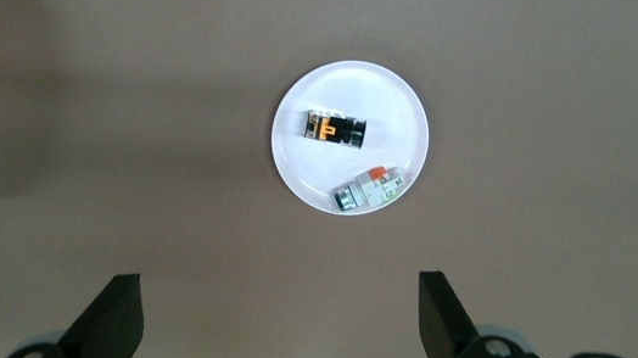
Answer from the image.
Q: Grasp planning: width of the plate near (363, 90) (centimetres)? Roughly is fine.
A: About 18 cm
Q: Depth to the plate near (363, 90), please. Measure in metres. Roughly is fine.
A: About 0.56 m
